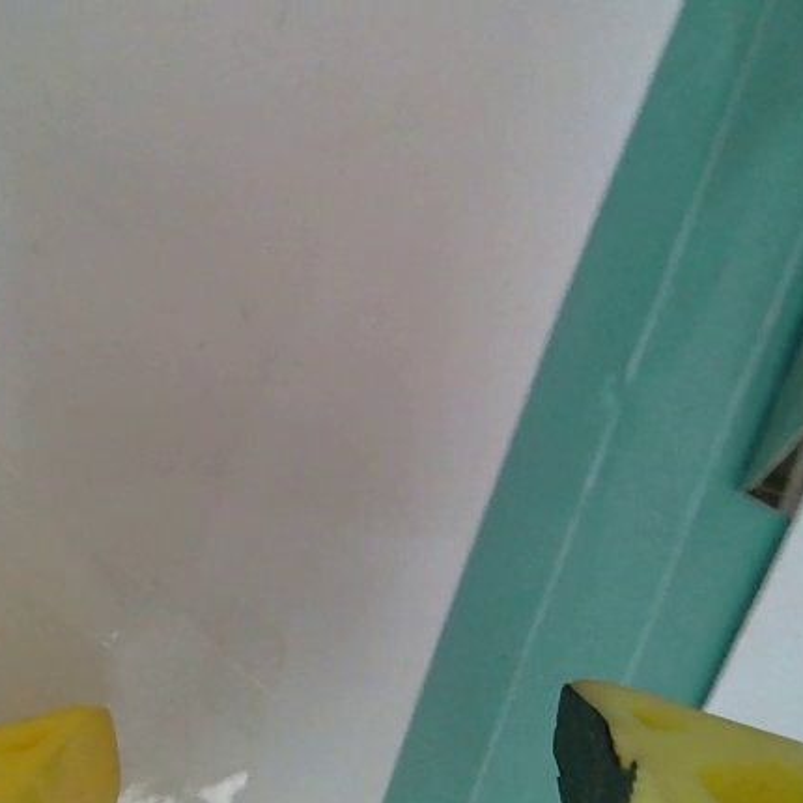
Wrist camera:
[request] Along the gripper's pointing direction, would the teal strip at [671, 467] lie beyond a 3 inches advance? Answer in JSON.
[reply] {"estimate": false}
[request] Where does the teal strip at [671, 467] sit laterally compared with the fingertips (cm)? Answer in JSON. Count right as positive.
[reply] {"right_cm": 5.6}
